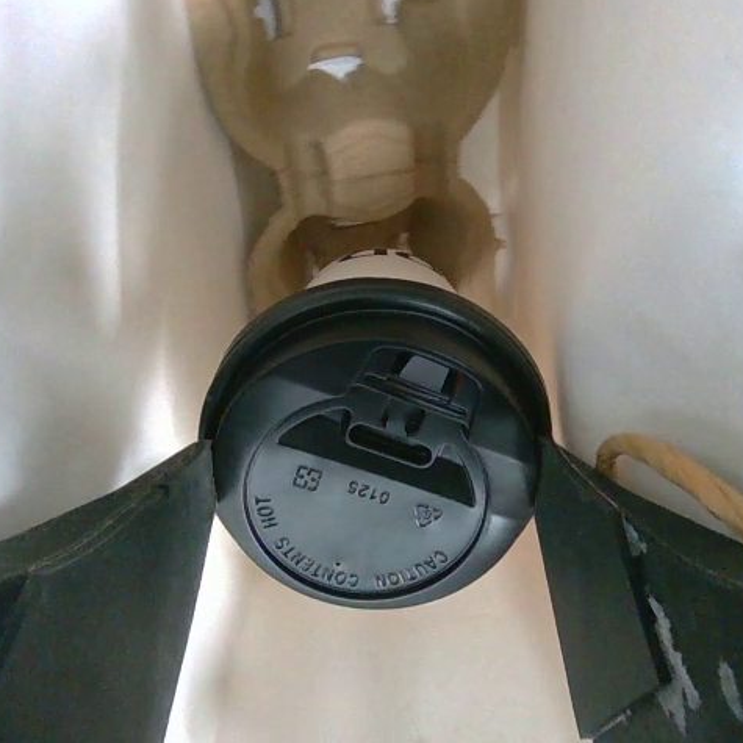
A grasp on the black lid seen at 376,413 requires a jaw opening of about 7.6 cm.
